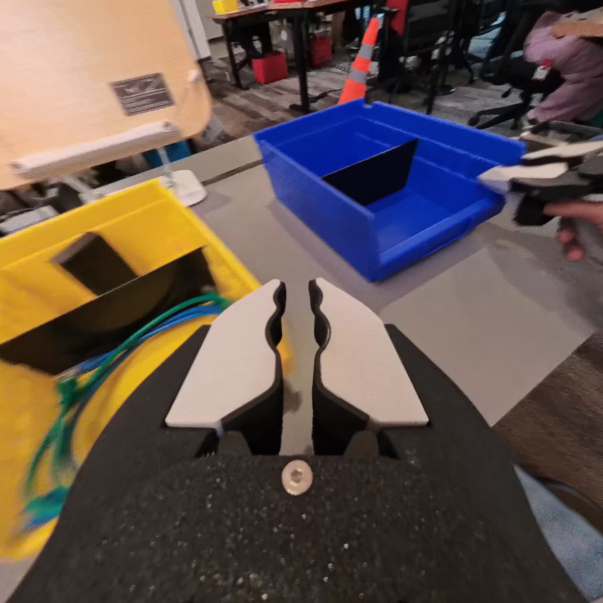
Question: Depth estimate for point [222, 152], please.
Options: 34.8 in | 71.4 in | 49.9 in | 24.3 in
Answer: 24.3 in

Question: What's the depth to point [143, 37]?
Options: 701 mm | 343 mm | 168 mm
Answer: 343 mm

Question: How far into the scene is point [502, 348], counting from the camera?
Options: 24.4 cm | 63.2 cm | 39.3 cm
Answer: 24.4 cm

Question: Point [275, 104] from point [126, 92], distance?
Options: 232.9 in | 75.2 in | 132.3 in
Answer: 132.3 in

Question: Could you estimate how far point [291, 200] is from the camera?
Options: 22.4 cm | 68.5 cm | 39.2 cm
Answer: 39.2 cm

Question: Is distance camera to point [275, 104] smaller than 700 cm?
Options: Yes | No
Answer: Yes

